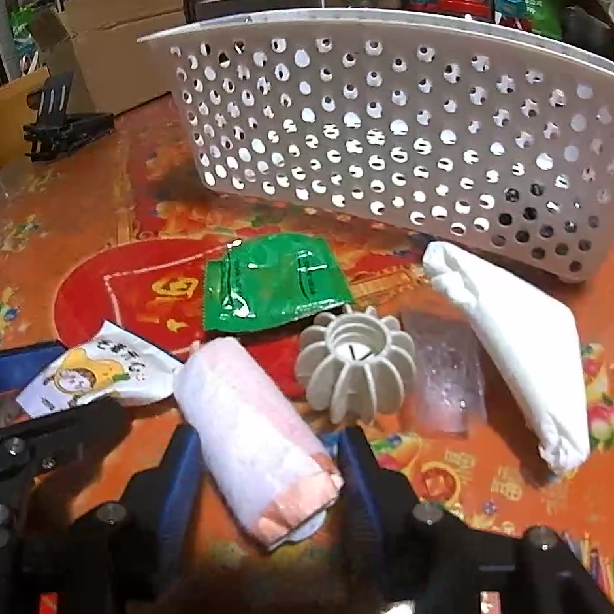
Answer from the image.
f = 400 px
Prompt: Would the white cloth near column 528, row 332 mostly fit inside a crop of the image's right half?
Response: yes

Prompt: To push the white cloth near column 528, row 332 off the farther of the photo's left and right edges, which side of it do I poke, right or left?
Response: right

